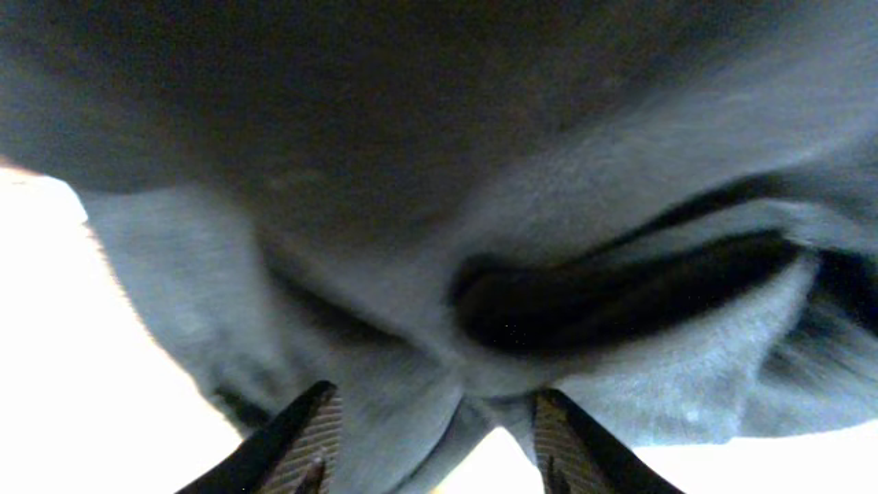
- How far to the side of the end effector does the dark garment seen at [453, 207] lie?
- right: 0.4 cm
- Gripper frame: the dark garment seen at [453, 207]'s up/down offset from the tool axis?
A) up: 3.7 cm B) down: 3.7 cm
- A)
- Tell me how far into the scene the dark garment seen at [453, 207] sits, measured from the camera.
A) 34.7 cm B) 65.7 cm C) 18.3 cm D) 9.7 cm
- D)
